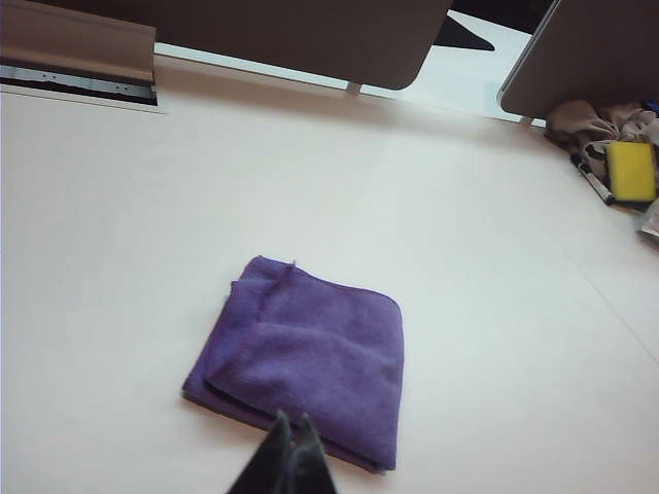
When you look at this picture and think about how far things are from the camera, which would you say is nearer, the spot at pixel (263, 75) or the spot at pixel (115, 83)?
spot at pixel (115, 83)
Tell me how far into the scene the spot at pixel (549, 51) sits, measured from the camera. I need it in inches. Just the number.
32.8
How much distance separates the camera from the spot at pixel (529, 289), in inches? Just the number.
21.7
How far does the spot at pixel (453, 24) lie from the point of view of this shot, in inches? Just the number.
52.9
Distance of the spot at pixel (631, 303) from the lens, in inches? Just the number.
23.9
